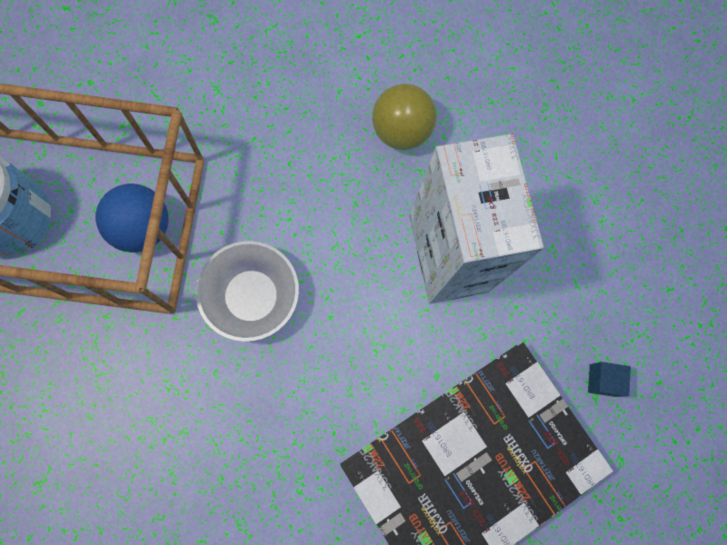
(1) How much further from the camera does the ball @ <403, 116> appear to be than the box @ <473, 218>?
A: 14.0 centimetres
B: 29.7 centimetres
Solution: A
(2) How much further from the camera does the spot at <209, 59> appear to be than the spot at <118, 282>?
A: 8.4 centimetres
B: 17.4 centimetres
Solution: B
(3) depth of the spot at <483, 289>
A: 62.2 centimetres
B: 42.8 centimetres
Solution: A
